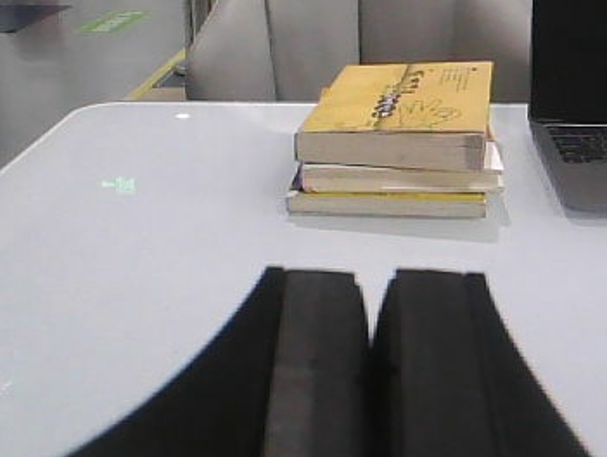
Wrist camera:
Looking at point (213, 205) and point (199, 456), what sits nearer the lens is point (199, 456).
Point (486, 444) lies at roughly 3.2 inches from the camera.
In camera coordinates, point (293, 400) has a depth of 3.5 inches.
